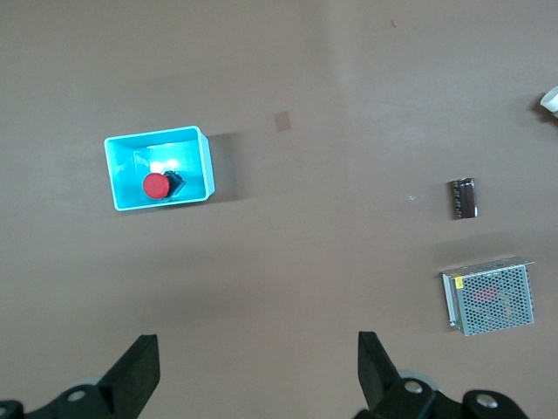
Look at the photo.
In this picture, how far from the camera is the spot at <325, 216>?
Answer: Roughly 22.2 inches.
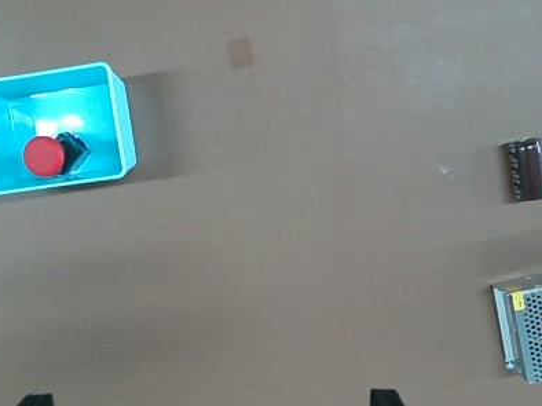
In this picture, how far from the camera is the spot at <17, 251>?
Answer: Roughly 22.7 inches.
